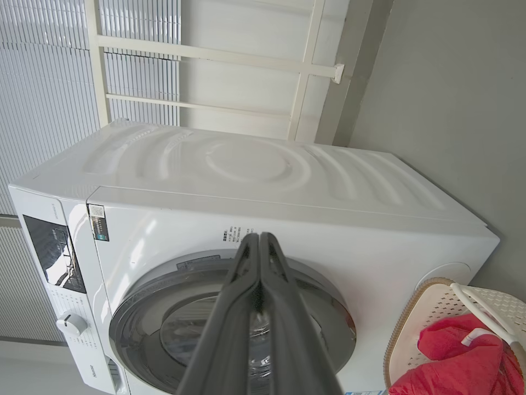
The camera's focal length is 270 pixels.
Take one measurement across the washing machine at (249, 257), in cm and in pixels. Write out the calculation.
Actual size ≈ 76.7 cm
Edges: (33, 257), (486, 257)
Size in the image = 486 − 33 = 453 px
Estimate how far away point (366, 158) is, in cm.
67.6
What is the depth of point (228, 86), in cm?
118.3
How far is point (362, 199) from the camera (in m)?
0.478
